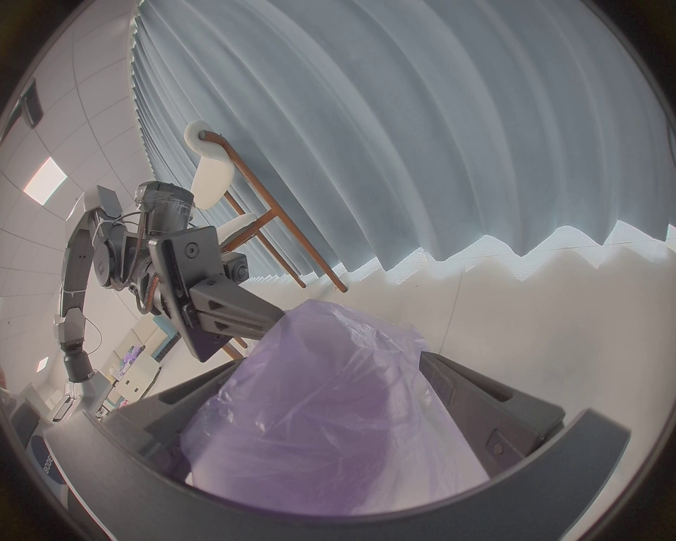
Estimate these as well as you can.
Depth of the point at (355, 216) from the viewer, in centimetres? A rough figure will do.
50 cm

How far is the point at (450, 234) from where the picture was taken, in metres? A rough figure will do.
0.40 m

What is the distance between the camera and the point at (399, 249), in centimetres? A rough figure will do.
55 cm

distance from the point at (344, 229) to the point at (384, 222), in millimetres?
185 mm

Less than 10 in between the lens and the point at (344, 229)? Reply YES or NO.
NO

